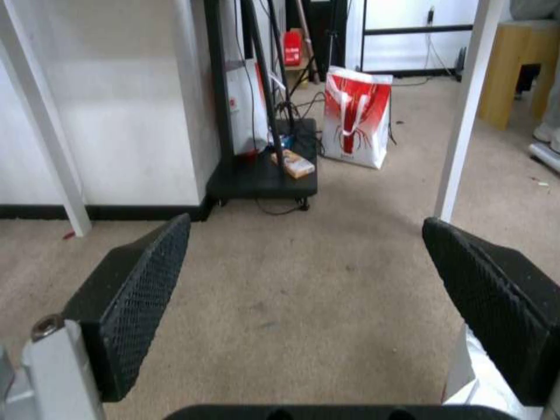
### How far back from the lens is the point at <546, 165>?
Somewhere near 1228 mm.

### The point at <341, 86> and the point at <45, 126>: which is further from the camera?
Farther: the point at <341, 86>

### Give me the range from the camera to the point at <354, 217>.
I'd say 1006 mm.

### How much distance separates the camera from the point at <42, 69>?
Roughly 874 mm from the viewpoint.

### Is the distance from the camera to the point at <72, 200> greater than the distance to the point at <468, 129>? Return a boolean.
true

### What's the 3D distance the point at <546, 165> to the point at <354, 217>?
About 939 mm.

